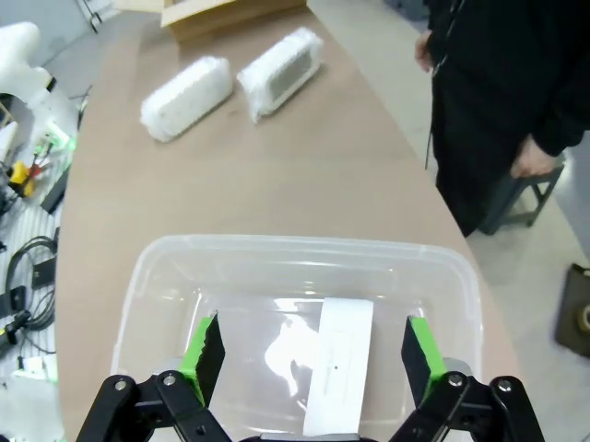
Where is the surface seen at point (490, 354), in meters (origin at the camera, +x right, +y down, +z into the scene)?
(0.222, 0.142, 0.316)

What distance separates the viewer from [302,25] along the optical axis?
26.32 inches

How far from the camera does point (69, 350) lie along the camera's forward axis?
0.386 m

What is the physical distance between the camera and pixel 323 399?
0.262m

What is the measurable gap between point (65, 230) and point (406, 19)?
266.5 cm

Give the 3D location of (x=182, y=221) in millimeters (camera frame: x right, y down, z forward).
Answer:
(-159, -10, 458)

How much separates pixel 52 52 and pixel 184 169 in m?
4.516

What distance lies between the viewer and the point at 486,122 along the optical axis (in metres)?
0.526

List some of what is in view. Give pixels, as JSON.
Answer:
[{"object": "clear plastic tub", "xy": [138, 275]}]

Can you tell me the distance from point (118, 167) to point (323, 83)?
39.4cm

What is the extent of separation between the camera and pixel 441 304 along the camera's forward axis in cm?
33.2

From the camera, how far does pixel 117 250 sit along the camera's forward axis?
1.486ft

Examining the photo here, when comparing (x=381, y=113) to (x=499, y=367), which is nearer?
(x=499, y=367)

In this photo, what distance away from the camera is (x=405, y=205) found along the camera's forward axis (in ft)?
1.373

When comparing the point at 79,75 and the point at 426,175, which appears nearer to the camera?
the point at 426,175

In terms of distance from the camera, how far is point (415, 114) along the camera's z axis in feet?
5.442

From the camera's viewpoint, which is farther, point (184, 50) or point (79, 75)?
point (79, 75)

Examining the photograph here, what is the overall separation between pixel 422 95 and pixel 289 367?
5.945 ft
